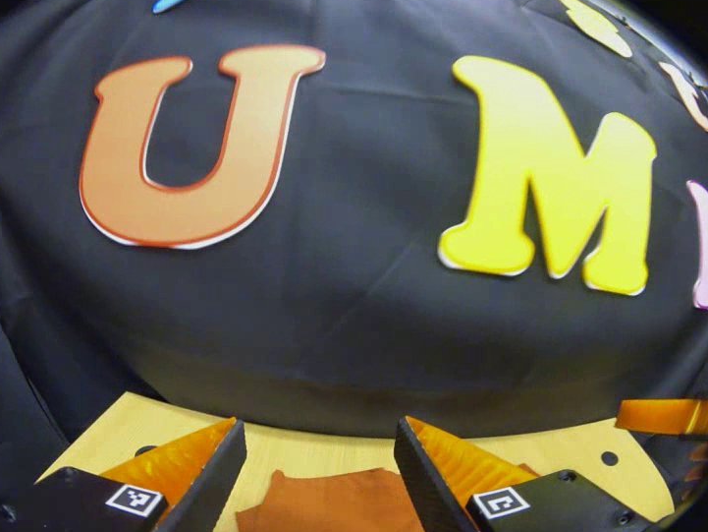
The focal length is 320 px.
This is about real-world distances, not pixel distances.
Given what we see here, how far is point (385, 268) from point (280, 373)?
18.0 cm

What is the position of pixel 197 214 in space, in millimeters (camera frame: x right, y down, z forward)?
(-148, -60, 272)

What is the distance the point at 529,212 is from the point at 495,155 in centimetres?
7.3

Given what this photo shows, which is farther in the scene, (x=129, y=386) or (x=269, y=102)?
(x=129, y=386)

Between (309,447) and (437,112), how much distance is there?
0.479 m

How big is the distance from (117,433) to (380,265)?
450 millimetres

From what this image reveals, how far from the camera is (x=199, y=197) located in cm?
26.9

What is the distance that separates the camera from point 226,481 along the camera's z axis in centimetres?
9.0

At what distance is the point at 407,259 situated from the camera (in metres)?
0.290

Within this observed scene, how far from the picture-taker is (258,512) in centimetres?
23.3

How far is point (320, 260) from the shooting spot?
286 mm

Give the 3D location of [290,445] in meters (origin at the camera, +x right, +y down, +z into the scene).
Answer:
(-0.084, 0.277, 0.357)

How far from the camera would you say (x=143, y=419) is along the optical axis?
13.34 inches

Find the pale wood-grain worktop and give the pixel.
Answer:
(588, 449)

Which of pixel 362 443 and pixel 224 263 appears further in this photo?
pixel 362 443

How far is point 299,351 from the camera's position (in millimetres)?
317

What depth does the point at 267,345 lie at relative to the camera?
1.034 feet

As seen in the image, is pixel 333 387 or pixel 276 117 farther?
pixel 333 387
